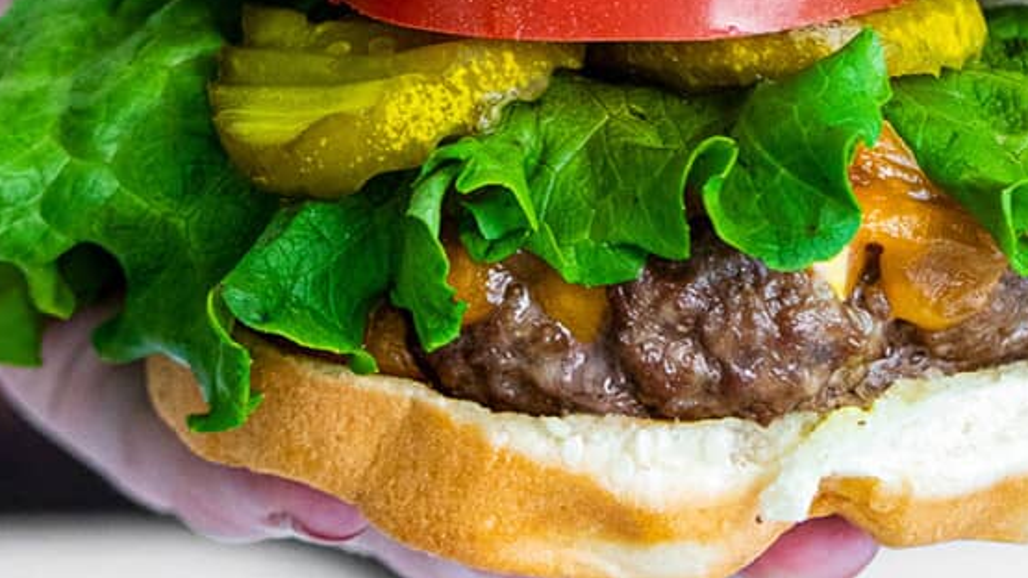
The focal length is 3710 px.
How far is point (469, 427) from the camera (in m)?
0.363
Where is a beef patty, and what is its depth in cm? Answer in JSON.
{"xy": [747, 336], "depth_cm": 36.3}
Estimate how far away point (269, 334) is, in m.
0.378
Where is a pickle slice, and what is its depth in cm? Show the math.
Pixel: (799, 47)
Edge pixels: (625, 69), (980, 17)
Size in the image = √((980 - 625)² + (69 - 17)²) = 359 px
Actual size ≈ 3.6 cm
Distance = focal length · actual size / size in the image = 3710 · 3.6 / 359 = 37.2 cm
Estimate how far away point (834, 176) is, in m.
0.348
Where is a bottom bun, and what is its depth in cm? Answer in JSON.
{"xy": [734, 469], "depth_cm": 36.1}
